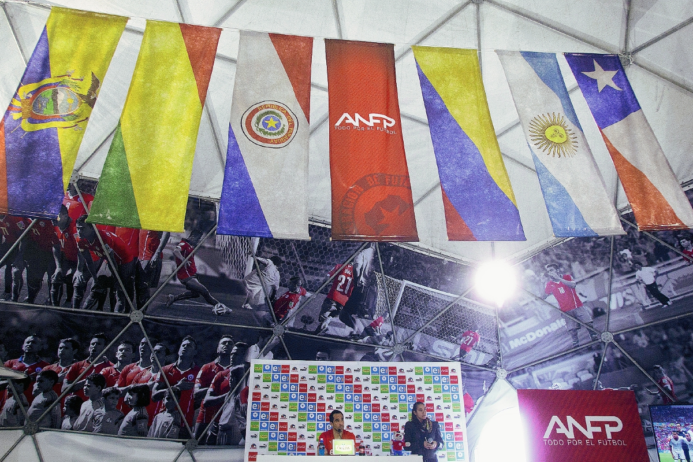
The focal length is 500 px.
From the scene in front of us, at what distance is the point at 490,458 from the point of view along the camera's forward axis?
395 inches

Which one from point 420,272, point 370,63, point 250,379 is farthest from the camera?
point 420,272

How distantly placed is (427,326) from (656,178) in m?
5.49

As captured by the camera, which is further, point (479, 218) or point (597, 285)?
point (597, 285)

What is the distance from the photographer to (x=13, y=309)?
28.7ft

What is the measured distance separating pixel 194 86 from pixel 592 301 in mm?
8565

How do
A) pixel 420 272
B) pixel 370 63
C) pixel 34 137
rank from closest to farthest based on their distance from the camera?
pixel 34 137, pixel 370 63, pixel 420 272

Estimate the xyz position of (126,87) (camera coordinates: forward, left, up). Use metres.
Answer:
(8.49, 3.71, 2.43)

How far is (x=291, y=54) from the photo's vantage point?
6848 mm

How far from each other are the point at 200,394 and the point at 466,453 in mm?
4967

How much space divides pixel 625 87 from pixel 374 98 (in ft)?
12.4

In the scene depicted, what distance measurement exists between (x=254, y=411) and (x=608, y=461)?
5.58 meters

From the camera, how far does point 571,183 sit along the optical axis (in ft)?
21.2

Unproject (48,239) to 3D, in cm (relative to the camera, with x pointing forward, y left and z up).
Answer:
(905, 537, -15)

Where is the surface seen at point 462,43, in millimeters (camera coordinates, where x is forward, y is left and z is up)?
(8547, -1970, 3183)

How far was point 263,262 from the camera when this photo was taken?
10.3 m

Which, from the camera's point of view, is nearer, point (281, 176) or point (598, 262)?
point (281, 176)

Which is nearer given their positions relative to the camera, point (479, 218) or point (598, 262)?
point (479, 218)

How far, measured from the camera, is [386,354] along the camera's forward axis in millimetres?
10695

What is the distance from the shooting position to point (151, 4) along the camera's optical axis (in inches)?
303

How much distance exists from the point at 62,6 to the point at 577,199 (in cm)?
774

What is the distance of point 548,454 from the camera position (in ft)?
16.4

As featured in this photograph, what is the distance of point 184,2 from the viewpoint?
25.5 ft
